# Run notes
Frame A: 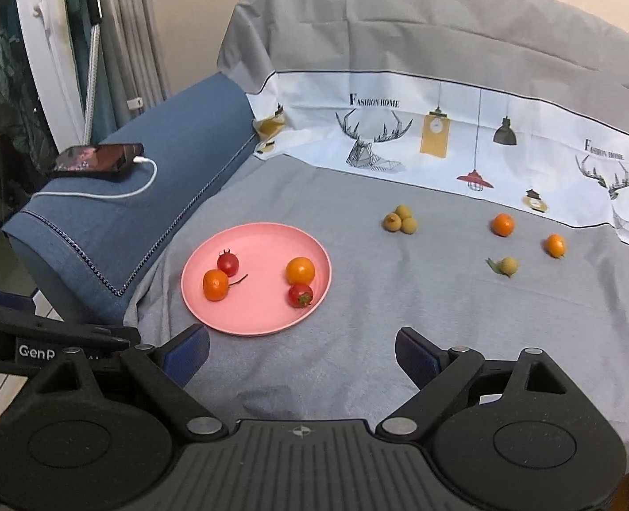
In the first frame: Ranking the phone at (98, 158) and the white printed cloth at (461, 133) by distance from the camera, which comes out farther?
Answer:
white printed cloth
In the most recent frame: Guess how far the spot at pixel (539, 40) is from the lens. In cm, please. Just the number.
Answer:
50.6
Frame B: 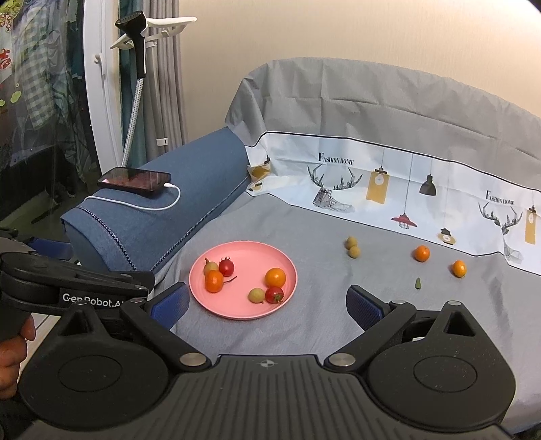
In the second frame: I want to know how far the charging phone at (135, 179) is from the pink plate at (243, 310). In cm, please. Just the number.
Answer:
33.1
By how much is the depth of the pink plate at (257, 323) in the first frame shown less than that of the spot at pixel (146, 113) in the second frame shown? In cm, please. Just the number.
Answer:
45.6
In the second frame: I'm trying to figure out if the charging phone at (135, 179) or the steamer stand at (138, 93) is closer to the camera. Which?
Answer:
charging phone
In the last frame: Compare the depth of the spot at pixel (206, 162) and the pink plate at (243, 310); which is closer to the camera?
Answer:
pink plate at (243, 310)
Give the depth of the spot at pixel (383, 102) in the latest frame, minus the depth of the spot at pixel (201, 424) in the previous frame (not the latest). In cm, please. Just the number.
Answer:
59.8
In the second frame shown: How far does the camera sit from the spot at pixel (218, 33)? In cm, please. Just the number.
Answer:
85.1
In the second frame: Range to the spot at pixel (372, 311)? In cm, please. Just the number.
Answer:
10.0
